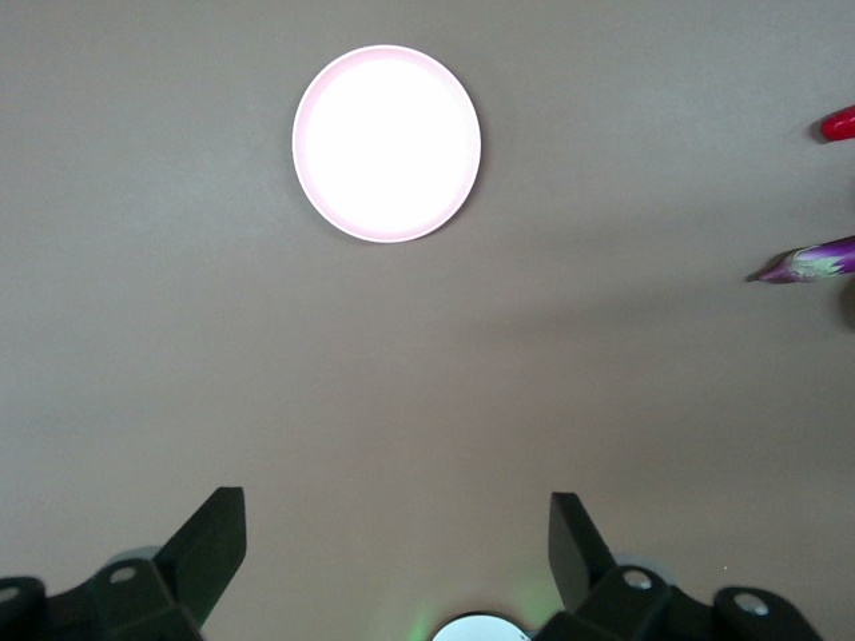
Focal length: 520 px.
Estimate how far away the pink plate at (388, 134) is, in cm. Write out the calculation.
True size ≈ 19.8 cm
Edges: (386, 46), (386, 242)
Size in pixels = 242 − 46 = 196 px
Distance from the camera = focal length × true size ÷ size in pixels = 520 × 19.8 ÷ 196 = 52.5 cm
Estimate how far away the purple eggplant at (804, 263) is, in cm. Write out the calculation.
True size ≈ 3.7 cm
Edges: (801, 248), (809, 280)
Size in pixels = √((809 − 801)² + (280 − 248)²) = 33 px
Distance from the camera = focal length × true size ÷ size in pixels = 520 × 3.7 ÷ 33 = 58.3 cm
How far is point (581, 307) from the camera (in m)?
0.605
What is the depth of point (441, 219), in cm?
56.6
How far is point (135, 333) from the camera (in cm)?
61.8
